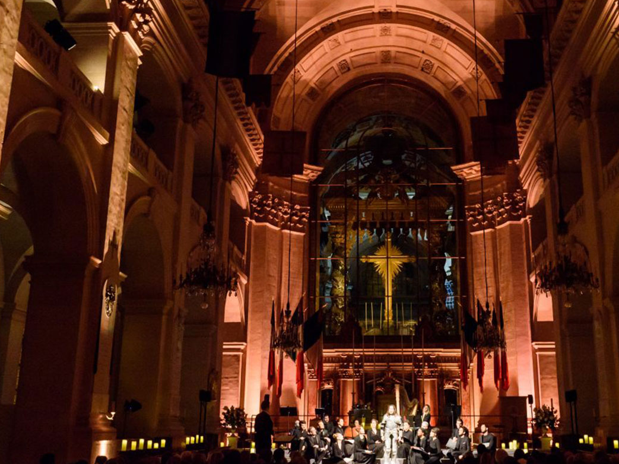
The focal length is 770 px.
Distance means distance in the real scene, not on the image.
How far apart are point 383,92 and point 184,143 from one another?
12841mm

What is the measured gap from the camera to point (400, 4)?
2347cm

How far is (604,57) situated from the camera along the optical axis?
14430 mm

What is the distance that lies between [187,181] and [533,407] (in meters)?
11.1

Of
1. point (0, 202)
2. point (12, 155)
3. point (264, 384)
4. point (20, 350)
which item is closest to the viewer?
point (12, 155)

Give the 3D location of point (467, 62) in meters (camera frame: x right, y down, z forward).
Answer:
(5.04, -5.41, 24.10)

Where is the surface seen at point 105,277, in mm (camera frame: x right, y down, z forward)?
(-3057, 681, 11929)

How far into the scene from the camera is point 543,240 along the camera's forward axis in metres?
21.4

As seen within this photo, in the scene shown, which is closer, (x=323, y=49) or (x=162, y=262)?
(x=162, y=262)

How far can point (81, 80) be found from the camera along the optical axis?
11.5 m

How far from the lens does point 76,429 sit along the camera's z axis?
10.9m

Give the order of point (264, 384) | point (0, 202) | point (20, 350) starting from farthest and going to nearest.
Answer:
point (264, 384) > point (20, 350) > point (0, 202)

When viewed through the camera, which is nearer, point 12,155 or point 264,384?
point 12,155

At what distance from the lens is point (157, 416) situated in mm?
14646

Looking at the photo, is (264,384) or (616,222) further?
(264,384)

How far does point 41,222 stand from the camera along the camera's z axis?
38.0 feet

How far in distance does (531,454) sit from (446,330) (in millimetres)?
15470

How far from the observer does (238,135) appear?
21.1m

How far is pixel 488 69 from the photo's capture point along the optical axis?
23.5 m

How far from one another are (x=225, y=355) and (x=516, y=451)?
12.7 m

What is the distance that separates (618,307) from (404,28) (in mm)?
13065

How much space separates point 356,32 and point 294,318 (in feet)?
33.1

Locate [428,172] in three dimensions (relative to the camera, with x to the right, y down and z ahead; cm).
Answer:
(421, -208, 2689)
